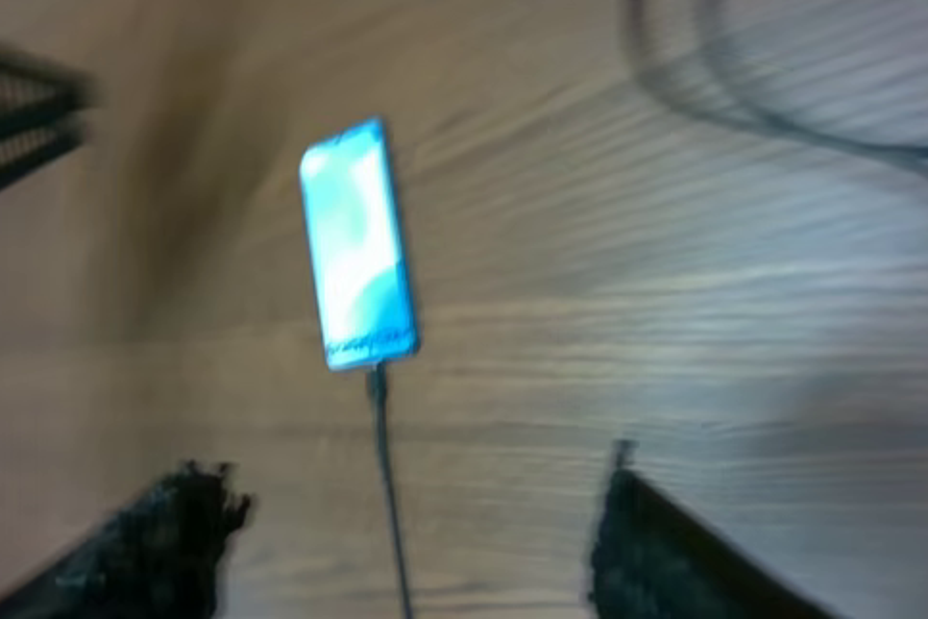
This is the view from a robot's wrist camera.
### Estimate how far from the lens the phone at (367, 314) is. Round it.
16 inches

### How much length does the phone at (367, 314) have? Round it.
6 inches

